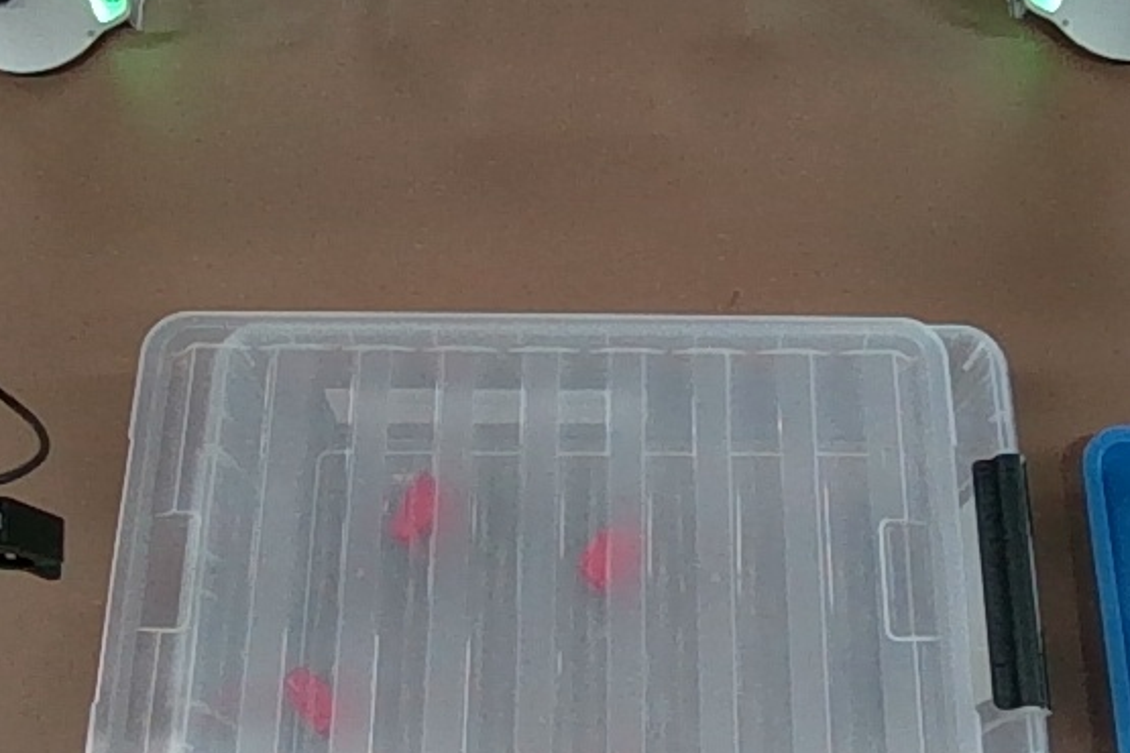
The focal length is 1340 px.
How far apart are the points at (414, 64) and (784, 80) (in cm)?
35.6
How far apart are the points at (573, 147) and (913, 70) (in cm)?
33.7
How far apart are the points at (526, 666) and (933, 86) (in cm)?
73.3
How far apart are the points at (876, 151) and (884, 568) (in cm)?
49.7
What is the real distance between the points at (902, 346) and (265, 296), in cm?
57.5
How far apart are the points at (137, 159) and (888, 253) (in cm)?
70.7
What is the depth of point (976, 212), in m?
1.230
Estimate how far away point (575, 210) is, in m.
1.240
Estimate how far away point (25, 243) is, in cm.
123.9
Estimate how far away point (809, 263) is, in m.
1.215
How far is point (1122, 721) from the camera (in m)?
1.041
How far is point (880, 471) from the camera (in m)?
0.946
